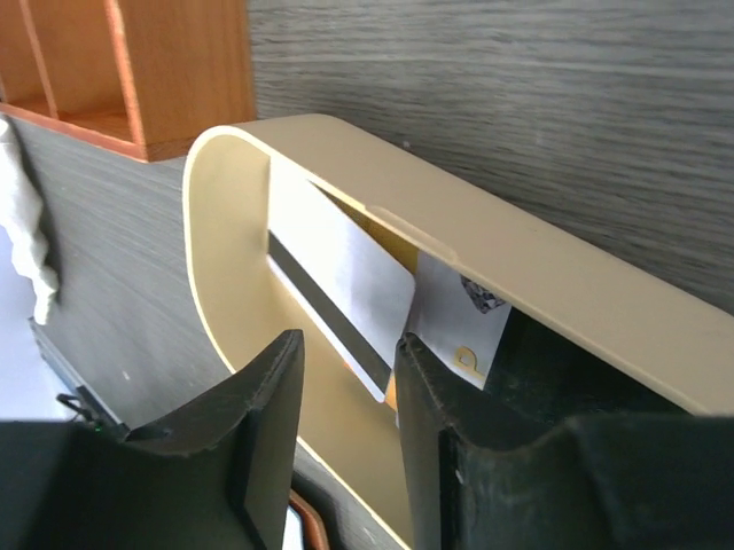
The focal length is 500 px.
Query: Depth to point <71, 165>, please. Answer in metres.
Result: The depth is 0.380 m.
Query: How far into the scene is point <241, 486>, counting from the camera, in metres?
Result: Close to 0.067 m.
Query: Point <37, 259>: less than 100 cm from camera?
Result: yes
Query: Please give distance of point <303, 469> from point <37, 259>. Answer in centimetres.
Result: It comes to 38.3 cm.
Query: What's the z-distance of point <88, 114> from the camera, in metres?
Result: Maybe 0.231 m.
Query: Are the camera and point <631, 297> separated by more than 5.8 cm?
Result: yes
